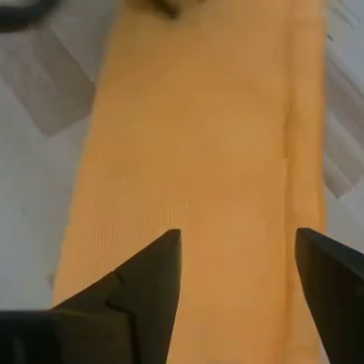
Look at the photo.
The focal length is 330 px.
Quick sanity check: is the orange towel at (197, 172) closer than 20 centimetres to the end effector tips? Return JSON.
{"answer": true}
